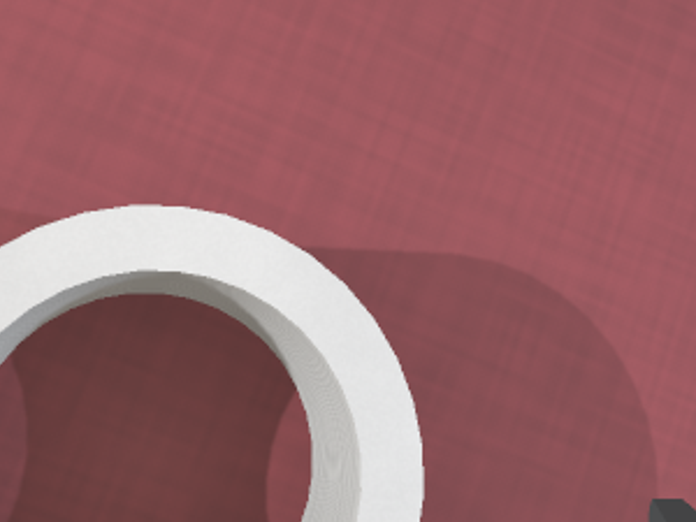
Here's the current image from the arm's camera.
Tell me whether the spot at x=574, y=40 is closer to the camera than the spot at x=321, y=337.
No.

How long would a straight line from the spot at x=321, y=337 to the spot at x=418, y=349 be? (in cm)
5.9 cm.

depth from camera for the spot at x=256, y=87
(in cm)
25.7 cm.

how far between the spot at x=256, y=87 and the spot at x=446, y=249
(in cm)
6.0 cm.

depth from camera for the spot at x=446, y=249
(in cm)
26.3 cm.

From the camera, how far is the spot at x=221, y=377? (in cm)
24.7 cm.

